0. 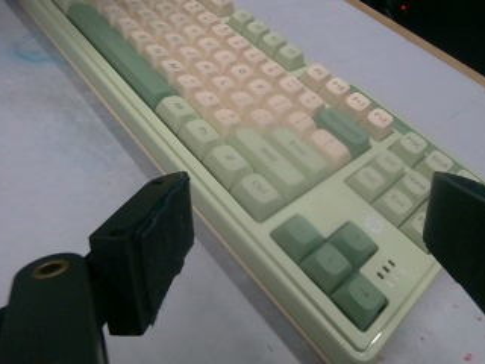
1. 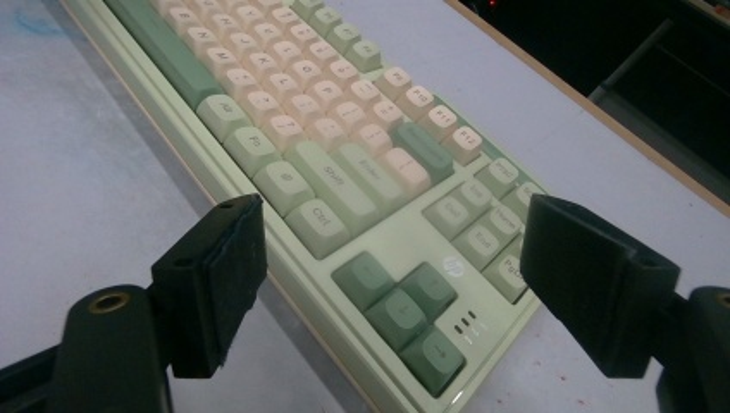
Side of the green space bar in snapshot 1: left.
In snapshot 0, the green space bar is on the left.
